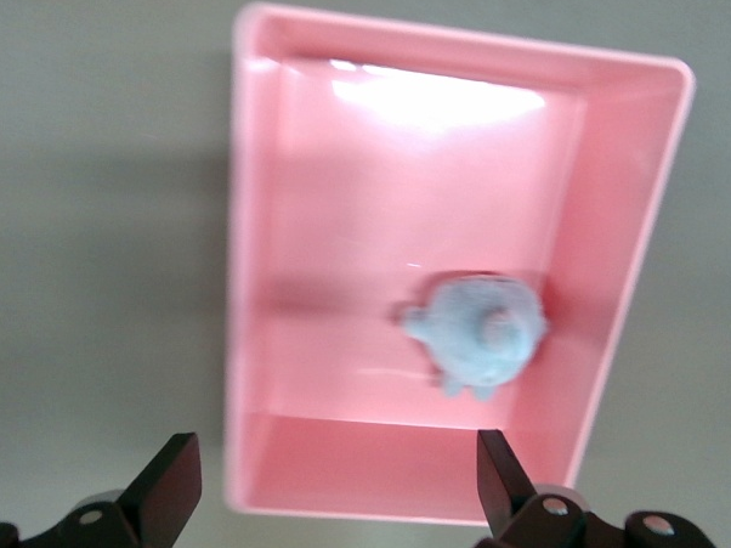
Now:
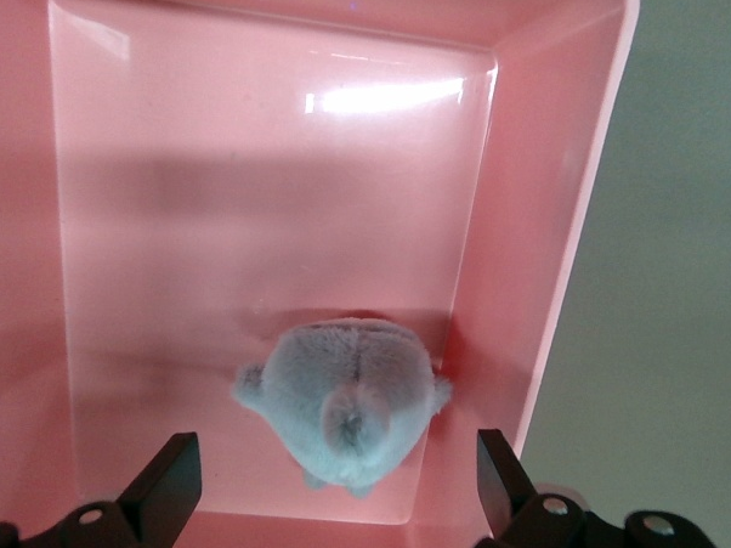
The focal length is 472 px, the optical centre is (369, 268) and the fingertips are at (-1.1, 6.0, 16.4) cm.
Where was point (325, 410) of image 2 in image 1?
[488, 326]
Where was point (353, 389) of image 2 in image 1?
[506, 313]
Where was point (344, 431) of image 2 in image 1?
[506, 336]
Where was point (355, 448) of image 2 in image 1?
[513, 347]
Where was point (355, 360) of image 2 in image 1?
[499, 298]
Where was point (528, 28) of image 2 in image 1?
[614, 86]
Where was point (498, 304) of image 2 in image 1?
[589, 263]
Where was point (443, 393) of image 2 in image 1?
[546, 326]
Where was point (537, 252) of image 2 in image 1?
[621, 227]
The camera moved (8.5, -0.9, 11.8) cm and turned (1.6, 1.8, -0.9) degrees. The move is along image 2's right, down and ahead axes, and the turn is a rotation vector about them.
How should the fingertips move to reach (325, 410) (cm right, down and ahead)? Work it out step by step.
Match in image 1: (488, 326)
Lens distortion: small
Without the rotation = (488, 326) rotated by (-1.6, -1.8, 0.9) degrees = (472, 341)
Parallax in x = 472 − 325 = 147 px
Pixels from centre = 472 − 369 = 103 px
Depth = (focal length × move right − pixels from centre × move ahead) ÷ parallax = (472 × 8.5 − 103 × 11.8) ÷ 147 = (4012 − 1215.4) ÷ 147 = 2796.6 ÷ 147 = 19.0 cm
Right of the camera = (x − centre x) × depth ÷ focal length = (325 − 369) × 19.0 ÷ 472 = -1.8 cm
Down from the camera = (y − centre y) × depth ÷ focal length = (410 − 268) × 19.0 ÷ 472 = 5.7 cm
From the fingertips = (right, down, depth) − fingertips = (-1.8, 5.7, 19.0) − (-1.1, 6.0, 16.4) = (-0.7, -0.3, 2.6) cm
Would closing now pinch that exact spot? no
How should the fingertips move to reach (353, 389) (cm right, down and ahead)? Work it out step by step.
Match in image 1: (506, 313)
Lens distortion: small
Without the rotation = (506, 313) rotated by (-1.6, -1.8, 0.9) degrees = (490, 328)
Parallax in x = 490 − 353 = 137 px
Pixels from centre = 490 − 369 = 121 px
Depth = (focal length × move right − pixels from centre × move ahead) ÷ parallax = (472 × 8.5 − 121 × 11.8) ÷ 137 = (4012 − 1427.8) ÷ 137 = 2584.2 ÷ 137 = 18.9 cm
Right of the camera = (x − centre x) × depth ÷ focal length = (353 − 369) × 18.9 ÷ 472 = -0.6 cm
Down from the camera = (y − centre y) × depth ÷ focal length = (389 − 268) × 18.9 ÷ 472 = 4.8 cm
From the fingertips = (right, down, depth) − fingertips = (-0.6, 4.8, 18.9) − (-1.1, 6.0, 16.4) = (0.5, -1.2, 2.5) cm
Would closing now pinch that exact spot? no
